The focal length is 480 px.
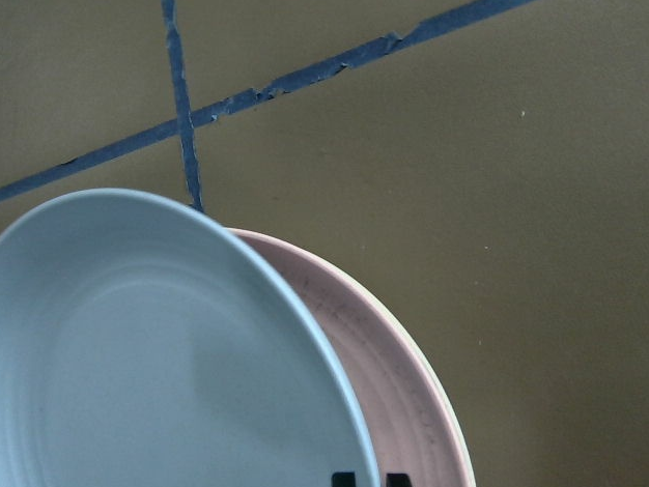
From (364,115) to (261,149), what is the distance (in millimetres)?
58

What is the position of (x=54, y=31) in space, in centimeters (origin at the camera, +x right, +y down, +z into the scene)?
(-18.3, -14.4, 32.5)

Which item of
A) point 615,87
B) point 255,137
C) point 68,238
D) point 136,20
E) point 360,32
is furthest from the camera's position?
point 136,20

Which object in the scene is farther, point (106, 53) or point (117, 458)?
point (106, 53)

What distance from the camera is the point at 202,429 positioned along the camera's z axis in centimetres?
19.8

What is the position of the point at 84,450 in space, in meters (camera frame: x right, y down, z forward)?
(-0.112, 0.096, 0.223)

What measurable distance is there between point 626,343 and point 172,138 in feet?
0.807

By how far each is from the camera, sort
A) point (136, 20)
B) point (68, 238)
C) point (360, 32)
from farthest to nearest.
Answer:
point (136, 20), point (360, 32), point (68, 238)

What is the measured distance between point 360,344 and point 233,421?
0.195 feet

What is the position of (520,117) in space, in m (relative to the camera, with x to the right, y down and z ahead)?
(0.083, -0.053, 0.203)

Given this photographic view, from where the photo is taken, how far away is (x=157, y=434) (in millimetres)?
207

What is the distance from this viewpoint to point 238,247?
0.195 meters

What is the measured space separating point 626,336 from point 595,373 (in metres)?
0.019

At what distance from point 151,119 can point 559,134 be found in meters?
0.220

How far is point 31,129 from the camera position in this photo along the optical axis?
12.93 inches

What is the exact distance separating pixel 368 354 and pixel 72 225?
0.459 ft

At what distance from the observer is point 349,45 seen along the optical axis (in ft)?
0.775

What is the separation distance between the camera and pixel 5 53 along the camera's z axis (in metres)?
0.345

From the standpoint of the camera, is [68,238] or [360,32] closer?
[68,238]

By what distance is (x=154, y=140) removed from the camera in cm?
28.4

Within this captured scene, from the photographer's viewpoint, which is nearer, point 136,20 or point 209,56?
point 209,56

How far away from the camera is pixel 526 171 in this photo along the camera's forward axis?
0.201m

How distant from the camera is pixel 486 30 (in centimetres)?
21.0
